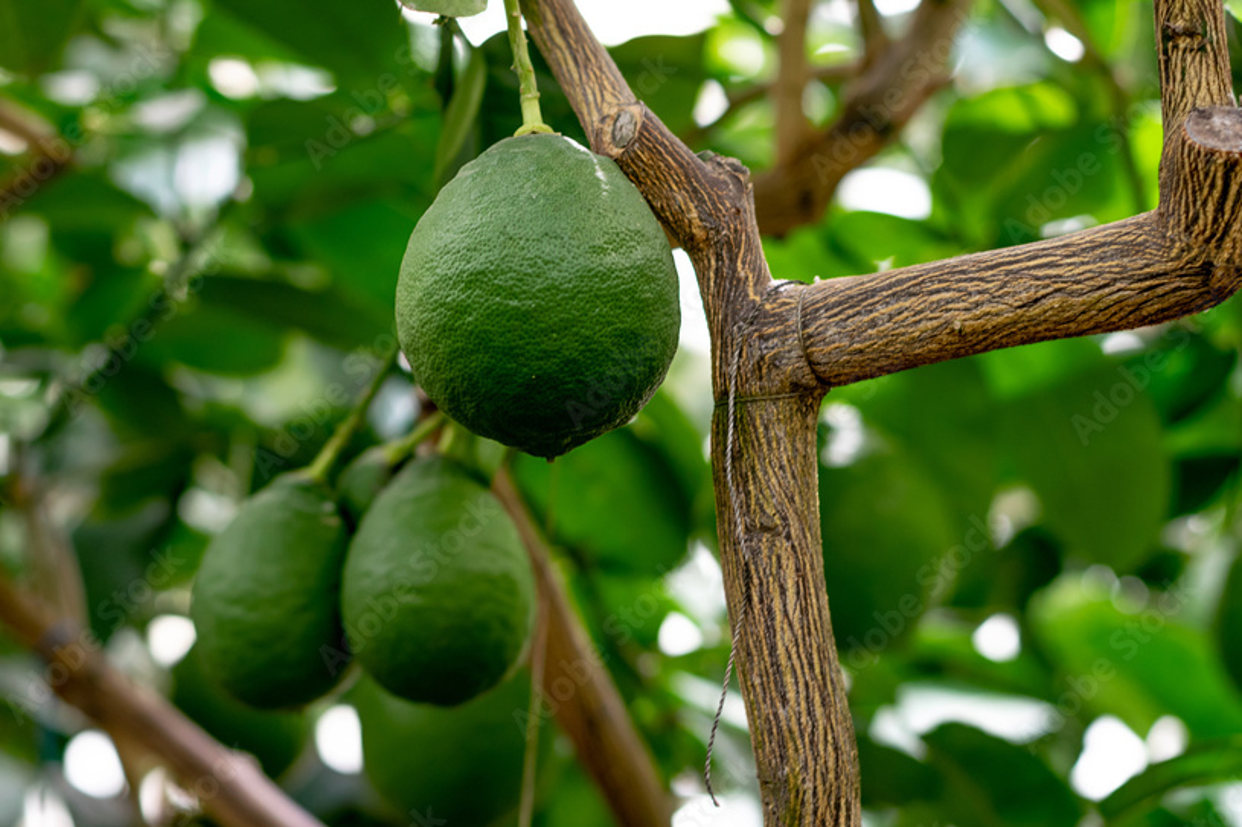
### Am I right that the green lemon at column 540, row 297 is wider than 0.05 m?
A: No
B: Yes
B

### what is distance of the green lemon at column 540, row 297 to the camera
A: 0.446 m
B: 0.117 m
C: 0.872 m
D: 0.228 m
A

